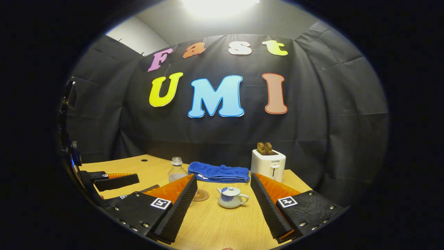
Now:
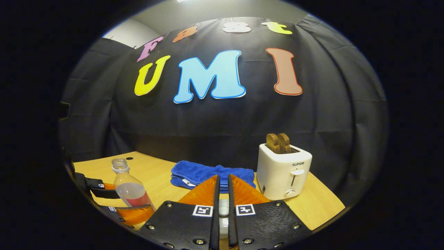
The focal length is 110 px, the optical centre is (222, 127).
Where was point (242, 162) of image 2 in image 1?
[240, 163]
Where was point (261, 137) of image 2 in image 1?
[253, 145]
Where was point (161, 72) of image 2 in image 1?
[176, 89]
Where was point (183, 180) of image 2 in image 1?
[198, 174]
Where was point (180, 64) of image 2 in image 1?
[192, 83]
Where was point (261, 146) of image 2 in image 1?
[253, 151]
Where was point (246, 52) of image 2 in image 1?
[246, 77]
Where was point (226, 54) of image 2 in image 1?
[230, 79]
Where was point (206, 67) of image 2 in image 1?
[214, 89]
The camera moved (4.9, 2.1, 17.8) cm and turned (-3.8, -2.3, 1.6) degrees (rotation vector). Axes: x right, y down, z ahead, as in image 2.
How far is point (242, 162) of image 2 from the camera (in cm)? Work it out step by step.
Match in image 1: (240, 163)
Lens distortion: too large to triangulate
Depth by eye ≈ 47.4 cm
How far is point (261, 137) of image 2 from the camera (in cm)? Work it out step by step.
Match in image 1: (253, 145)
Lens distortion: small
With the camera's turn undone = (253, 145) rotated by (3.8, 2.3, -1.6) degrees = (258, 137)
Parallax in x = 258 - 261 = -3 px, too small to triangulate
Depth by eye ≈ 45.1 cm
